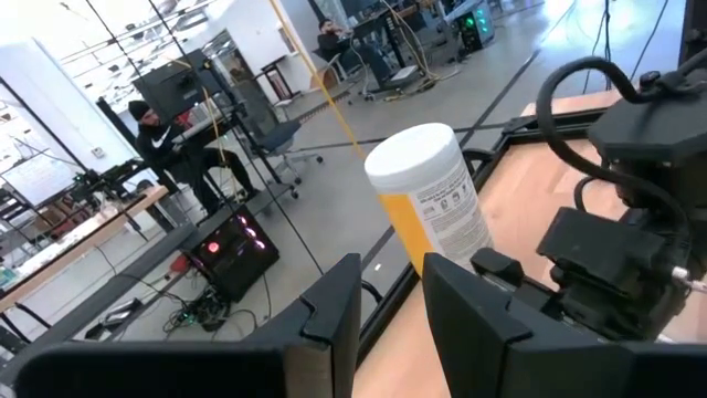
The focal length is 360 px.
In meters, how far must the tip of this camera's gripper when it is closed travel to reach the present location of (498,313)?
0.045

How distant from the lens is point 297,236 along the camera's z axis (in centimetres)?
263.1

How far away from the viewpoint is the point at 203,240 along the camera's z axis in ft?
7.531

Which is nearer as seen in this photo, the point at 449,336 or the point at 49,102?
the point at 449,336

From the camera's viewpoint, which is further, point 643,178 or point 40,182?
point 40,182

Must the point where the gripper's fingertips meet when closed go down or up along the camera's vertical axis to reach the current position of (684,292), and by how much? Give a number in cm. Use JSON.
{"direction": "down", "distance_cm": 3.5}

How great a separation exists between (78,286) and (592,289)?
3.973 m

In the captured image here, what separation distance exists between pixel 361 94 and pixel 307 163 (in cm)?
168.6

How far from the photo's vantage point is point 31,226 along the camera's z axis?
12.477 ft

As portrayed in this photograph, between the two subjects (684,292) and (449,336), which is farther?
(684,292)

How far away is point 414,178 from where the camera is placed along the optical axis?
1.190 ft

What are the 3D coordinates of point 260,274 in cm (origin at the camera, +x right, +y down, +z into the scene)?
(-68.3, 51.2, 253.8)

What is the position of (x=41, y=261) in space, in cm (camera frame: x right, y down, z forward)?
(-180.9, 33.8, 203.3)

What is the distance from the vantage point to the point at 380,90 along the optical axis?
480.4 cm

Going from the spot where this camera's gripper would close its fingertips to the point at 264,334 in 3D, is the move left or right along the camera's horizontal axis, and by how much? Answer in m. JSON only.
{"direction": "left", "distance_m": 0.026}

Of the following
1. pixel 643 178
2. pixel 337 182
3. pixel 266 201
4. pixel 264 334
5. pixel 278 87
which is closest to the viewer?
pixel 264 334

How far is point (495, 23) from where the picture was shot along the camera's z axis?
5.271m

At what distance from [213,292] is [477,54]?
407.7 centimetres

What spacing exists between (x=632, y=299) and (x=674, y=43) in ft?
10.932

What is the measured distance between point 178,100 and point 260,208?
4.167 feet

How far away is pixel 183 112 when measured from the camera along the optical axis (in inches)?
108.44

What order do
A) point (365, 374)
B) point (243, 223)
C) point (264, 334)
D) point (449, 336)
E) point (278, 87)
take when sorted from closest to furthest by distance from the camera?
1. point (264, 334)
2. point (449, 336)
3. point (365, 374)
4. point (243, 223)
5. point (278, 87)

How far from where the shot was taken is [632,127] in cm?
20.7

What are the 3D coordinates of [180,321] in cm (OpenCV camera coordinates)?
(-123.9, 83.5, 250.5)

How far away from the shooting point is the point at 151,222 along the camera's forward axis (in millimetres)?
2724

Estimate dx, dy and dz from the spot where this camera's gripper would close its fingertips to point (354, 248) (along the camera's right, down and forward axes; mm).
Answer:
(-25, 271, 2173)

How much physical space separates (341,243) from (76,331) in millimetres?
1600
